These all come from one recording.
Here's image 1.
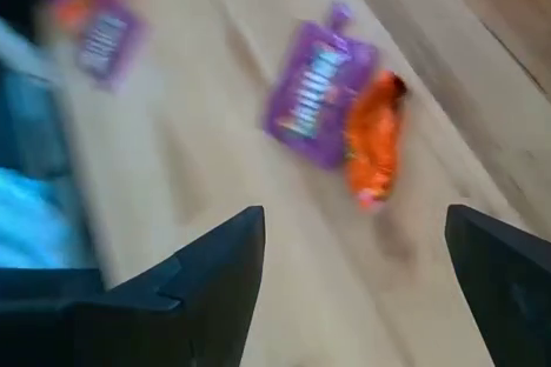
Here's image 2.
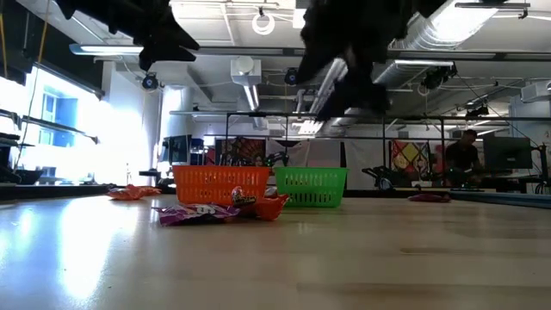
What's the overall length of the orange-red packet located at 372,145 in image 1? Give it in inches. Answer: 3.3 inches
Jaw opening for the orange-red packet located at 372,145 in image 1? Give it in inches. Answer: 1.2 inches
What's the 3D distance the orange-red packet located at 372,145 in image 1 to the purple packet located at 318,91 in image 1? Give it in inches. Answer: 2.2 inches
